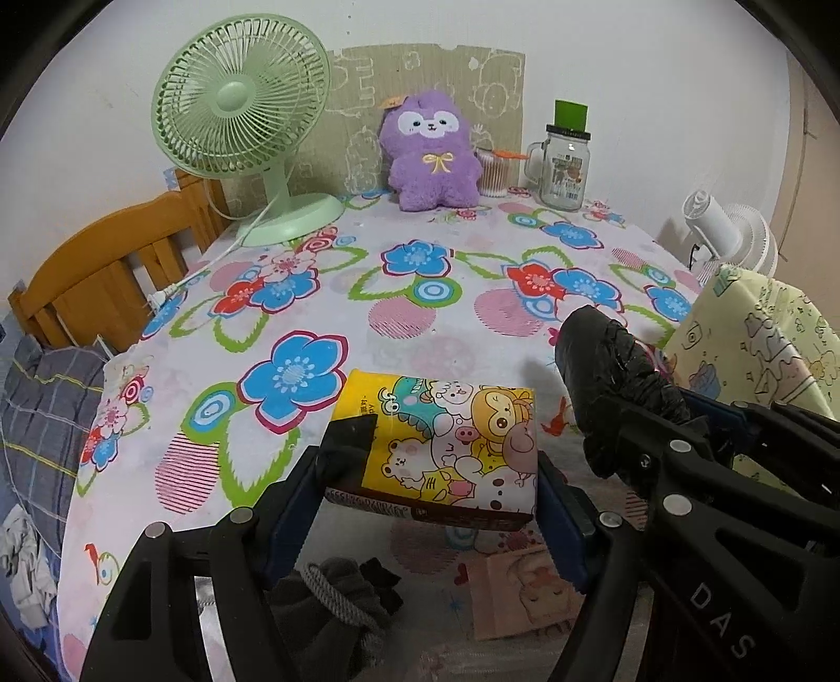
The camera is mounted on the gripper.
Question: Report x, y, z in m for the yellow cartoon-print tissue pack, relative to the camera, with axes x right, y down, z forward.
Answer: (0.008, 0.029, 0.104)

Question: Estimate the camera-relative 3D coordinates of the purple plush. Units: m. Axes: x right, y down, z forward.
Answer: (0.017, -0.275, 0.390)

